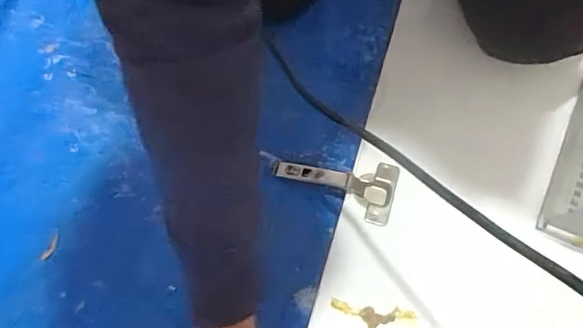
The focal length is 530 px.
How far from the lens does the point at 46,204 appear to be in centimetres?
50.7

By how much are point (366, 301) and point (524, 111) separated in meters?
0.259

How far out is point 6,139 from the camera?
1.735ft

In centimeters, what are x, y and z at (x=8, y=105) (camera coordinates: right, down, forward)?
(-29.8, -6.2, 54.4)

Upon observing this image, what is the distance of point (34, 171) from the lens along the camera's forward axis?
522 mm

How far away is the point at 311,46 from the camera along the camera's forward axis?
23.25 inches

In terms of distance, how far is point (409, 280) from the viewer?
1.585 feet

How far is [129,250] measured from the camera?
496 millimetres

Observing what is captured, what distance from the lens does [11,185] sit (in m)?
0.512

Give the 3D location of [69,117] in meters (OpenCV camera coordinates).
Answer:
(-0.235, -0.050, 0.551)

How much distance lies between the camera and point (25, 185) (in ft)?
1.685

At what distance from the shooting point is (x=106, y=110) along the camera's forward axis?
555mm

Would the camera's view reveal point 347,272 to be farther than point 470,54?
No

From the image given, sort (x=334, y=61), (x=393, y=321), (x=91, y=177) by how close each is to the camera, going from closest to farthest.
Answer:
(x=393, y=321) < (x=91, y=177) < (x=334, y=61)

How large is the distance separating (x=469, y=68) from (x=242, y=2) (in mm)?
339

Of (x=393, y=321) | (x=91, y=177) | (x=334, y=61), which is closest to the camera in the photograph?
(x=393, y=321)

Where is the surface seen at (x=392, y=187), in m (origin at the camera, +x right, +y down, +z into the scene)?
(0.095, 0.023, 0.513)

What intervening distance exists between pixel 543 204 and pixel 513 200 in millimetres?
26

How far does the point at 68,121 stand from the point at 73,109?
0.015 meters

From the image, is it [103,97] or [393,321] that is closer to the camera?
[393,321]

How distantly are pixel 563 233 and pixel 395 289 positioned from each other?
15.8cm

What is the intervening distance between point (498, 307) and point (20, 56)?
21.29 inches
